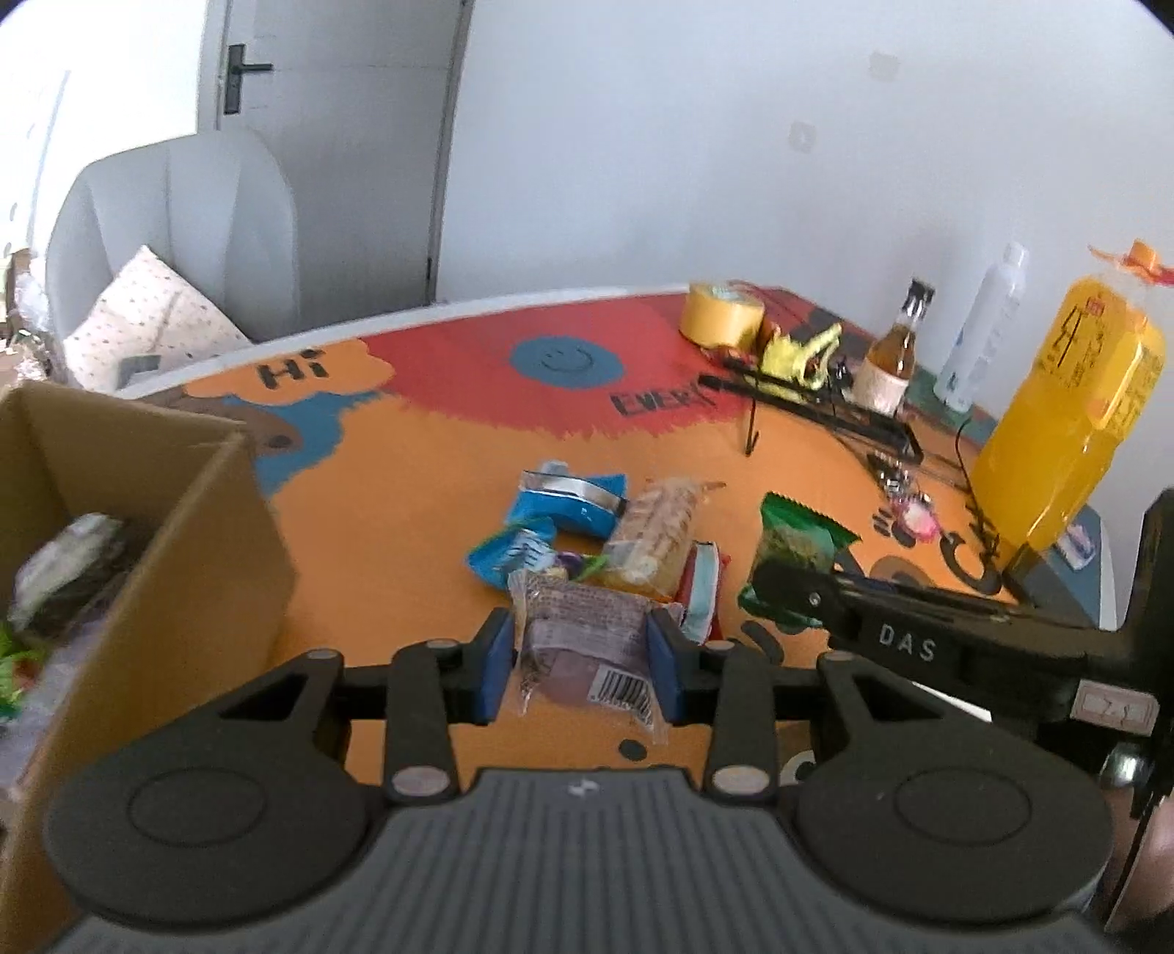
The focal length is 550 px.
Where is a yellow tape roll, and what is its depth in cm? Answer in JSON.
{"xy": [719, 312], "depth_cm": 50.3}
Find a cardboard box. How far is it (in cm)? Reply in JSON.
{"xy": [193, 624], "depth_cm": 13.1}
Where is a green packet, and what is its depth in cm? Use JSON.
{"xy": [805, 538], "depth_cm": 23.1}
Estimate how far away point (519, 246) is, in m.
1.474
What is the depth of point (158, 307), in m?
0.653
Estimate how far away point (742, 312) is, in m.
0.501
